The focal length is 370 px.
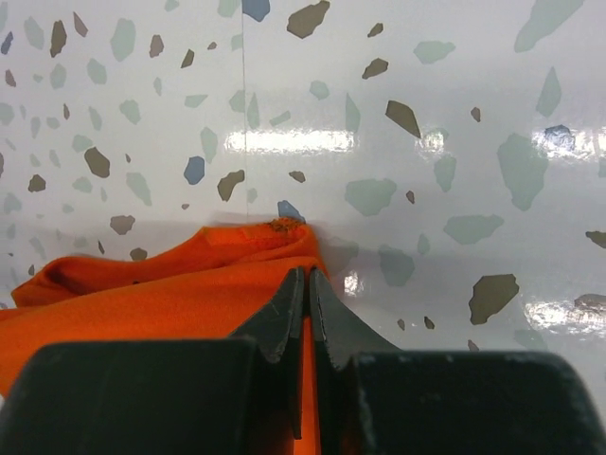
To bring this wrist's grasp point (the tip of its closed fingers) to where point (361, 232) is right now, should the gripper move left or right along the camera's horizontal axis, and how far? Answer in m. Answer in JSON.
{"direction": "right", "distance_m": 0.023}

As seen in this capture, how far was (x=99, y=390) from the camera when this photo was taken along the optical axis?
0.102 ft

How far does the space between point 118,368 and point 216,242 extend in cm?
15.3

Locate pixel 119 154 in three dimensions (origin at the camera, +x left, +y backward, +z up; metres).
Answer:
(0.107, -0.207, 0.044)

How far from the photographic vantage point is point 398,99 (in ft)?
0.474

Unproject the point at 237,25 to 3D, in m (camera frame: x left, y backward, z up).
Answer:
(0.032, -0.163, 0.092)

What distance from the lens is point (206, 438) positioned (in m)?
0.029

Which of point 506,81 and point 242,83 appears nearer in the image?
point 506,81

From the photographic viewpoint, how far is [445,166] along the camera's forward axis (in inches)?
5.64

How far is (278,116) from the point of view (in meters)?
0.165

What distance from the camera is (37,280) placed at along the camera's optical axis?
0.235 meters

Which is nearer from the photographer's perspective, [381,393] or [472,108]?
[381,393]

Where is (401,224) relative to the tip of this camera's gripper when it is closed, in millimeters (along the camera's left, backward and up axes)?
(-39, -6, 22)

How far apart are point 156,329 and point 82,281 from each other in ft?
0.347

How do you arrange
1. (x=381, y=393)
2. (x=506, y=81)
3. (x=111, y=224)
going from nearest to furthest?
1. (x=381, y=393)
2. (x=506, y=81)
3. (x=111, y=224)

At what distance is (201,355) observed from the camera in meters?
0.033

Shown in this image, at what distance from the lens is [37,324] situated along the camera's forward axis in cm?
17.7

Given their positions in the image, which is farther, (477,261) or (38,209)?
(38,209)

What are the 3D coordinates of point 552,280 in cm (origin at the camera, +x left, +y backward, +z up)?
(-9.0, -13.8, -1.7)

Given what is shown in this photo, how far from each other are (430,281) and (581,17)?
0.103m

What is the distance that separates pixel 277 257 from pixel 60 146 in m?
0.160

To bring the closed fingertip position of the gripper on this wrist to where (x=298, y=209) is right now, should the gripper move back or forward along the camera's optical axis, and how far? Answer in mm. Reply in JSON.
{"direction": "forward", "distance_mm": 22}

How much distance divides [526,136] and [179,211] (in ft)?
0.538

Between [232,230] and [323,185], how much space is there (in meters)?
0.049

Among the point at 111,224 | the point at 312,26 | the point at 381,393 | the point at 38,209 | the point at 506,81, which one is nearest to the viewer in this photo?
the point at 381,393

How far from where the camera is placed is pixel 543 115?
0.417 feet

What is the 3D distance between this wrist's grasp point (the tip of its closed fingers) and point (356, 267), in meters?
0.028
